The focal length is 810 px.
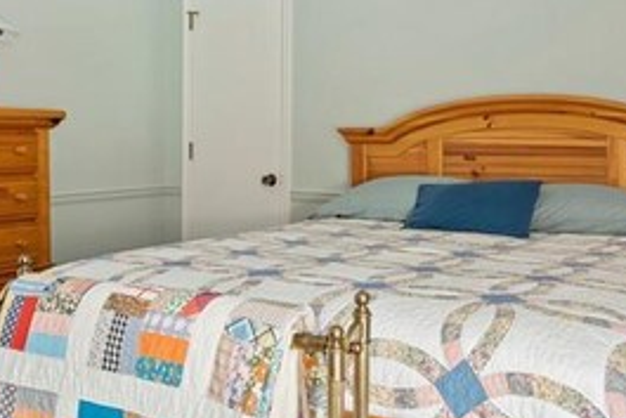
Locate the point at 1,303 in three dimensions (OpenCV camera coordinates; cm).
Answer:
(-75, 22, 193)

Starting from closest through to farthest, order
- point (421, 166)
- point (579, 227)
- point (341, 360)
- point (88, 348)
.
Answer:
point (341, 360)
point (88, 348)
point (579, 227)
point (421, 166)

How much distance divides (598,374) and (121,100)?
356 cm

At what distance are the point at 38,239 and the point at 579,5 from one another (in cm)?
257

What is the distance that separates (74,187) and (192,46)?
109 centimetres

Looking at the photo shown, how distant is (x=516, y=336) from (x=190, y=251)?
115cm

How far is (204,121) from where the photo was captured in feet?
15.2

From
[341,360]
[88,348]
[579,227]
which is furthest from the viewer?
[579,227]

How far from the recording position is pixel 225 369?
1501mm

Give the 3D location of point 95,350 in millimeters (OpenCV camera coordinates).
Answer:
(-450, 290, 1672)

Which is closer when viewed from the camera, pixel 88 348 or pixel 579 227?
pixel 88 348

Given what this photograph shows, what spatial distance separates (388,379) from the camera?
161 cm

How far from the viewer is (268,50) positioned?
438 centimetres

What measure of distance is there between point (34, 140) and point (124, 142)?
113 centimetres

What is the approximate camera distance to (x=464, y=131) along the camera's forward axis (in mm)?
3759

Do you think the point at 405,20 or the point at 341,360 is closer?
the point at 341,360

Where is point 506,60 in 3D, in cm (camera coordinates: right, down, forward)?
(89, -69, 372)

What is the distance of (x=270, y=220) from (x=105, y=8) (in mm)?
1482

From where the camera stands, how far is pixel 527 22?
145 inches

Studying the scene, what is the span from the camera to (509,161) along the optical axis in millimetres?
3646

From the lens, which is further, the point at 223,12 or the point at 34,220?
the point at 223,12

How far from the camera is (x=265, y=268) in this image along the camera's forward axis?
2.15 metres

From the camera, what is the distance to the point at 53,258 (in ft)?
13.1
